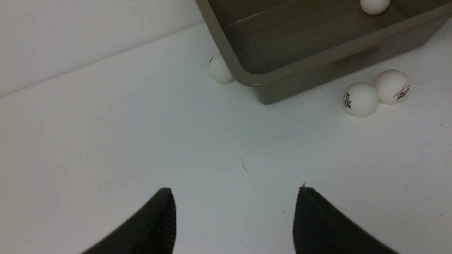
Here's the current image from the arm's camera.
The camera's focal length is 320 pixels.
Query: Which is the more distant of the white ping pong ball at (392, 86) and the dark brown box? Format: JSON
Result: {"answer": "dark brown box"}
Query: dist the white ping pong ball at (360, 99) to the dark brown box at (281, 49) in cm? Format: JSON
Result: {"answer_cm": 15}
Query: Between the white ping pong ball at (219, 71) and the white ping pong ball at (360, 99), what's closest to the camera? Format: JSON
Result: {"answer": "white ping pong ball at (360, 99)"}
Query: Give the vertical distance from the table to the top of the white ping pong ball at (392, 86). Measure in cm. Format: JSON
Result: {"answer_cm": 4}
